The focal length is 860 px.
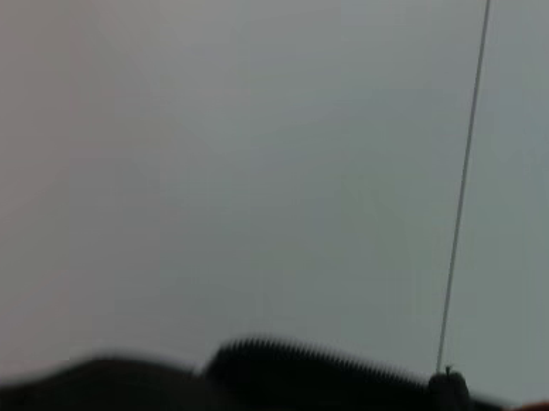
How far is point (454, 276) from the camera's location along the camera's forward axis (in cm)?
61.7

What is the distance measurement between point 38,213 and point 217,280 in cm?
11.3

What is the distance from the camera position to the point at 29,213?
1.613ft

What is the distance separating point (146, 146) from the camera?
0.521 m

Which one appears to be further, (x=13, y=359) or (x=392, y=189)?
(x=392, y=189)

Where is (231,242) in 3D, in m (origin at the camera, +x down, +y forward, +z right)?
(0.023, 0.541, -0.027)

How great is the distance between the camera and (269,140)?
55.2 centimetres

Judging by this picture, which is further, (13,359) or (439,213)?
(439,213)

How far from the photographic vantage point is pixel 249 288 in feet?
1.792

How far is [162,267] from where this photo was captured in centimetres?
52.3

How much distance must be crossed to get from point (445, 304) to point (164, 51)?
0.262m

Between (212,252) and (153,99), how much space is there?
99mm

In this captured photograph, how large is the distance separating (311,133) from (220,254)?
0.332 ft

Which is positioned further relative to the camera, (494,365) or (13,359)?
(494,365)

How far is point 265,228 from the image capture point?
0.548m

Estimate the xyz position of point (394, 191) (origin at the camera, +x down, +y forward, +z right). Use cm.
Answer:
(-1.0, 59.5, 8.3)

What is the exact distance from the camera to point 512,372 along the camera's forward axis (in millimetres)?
644

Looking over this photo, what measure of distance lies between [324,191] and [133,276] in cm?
13.7

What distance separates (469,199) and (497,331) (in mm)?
102

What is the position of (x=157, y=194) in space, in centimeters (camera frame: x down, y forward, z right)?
(-0.7, 52.2, -6.9)

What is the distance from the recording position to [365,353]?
580mm
